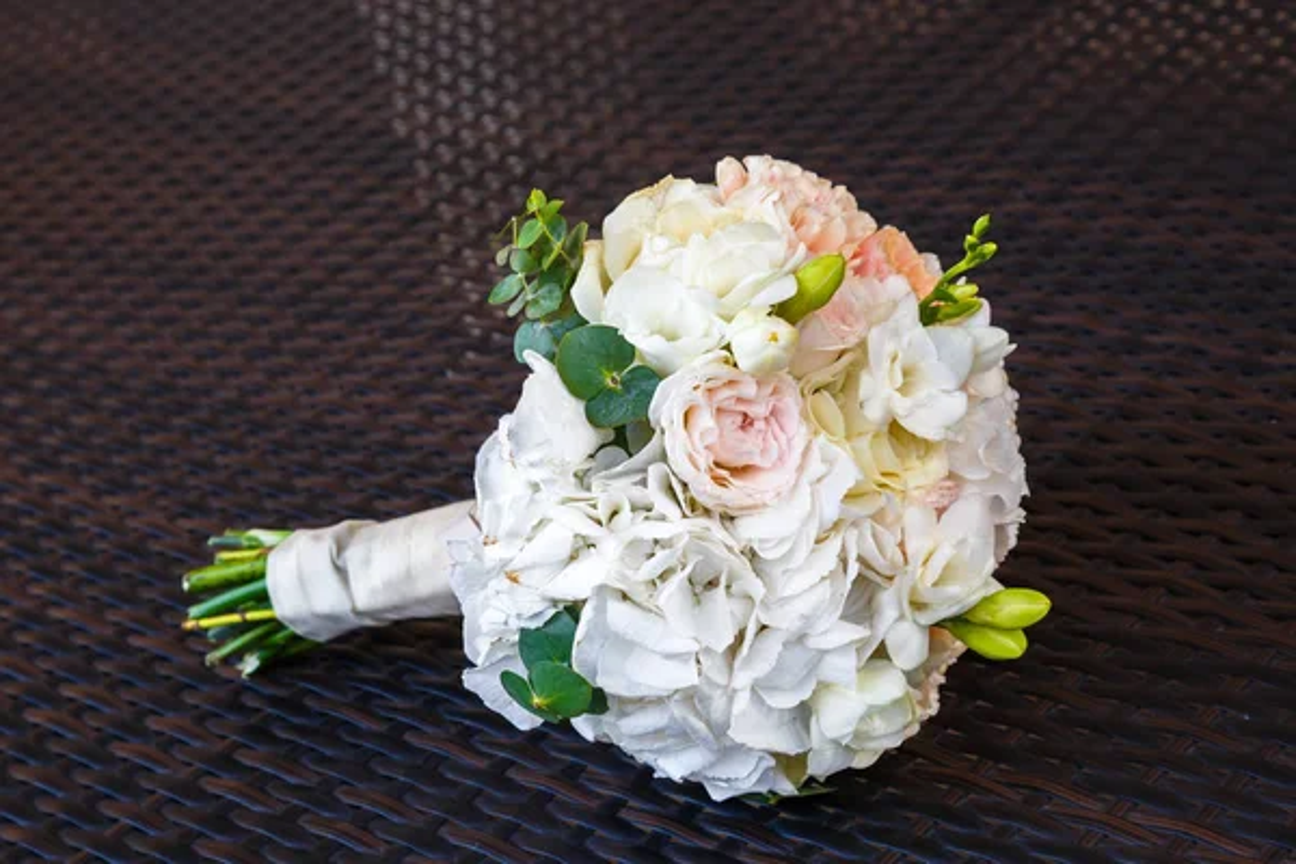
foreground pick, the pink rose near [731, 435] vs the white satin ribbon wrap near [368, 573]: The pink rose
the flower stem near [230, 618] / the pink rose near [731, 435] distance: 32.7 cm
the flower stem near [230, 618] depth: 113.1 cm
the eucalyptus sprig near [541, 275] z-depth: 95.0 cm
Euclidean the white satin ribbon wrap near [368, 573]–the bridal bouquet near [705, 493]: 27.1 cm
